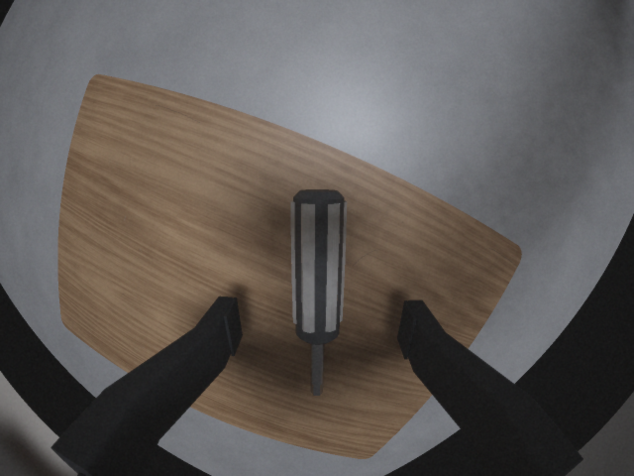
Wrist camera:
Q1. For the log: distance between the point at (576, 290) and the screwdriver at (318, 272)? Tell me briefly.
A1. ~20.9cm

Q2. depth from camera for the screwdriver at (318, 272)
Tell me briefly.
A2. Close to 12.1cm.

Q3. Estimate the distance between the camera and the point at (198, 473). Tell me briefly.
A3. About 148.6cm from the camera.

